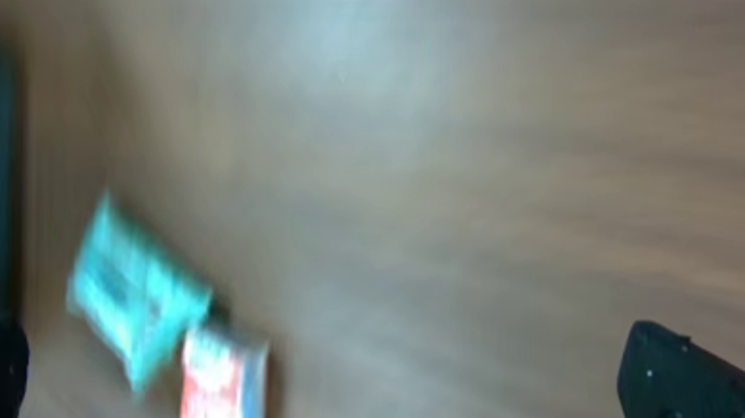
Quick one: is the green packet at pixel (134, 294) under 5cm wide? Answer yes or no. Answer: No
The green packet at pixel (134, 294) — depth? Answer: Roughly 17.2in
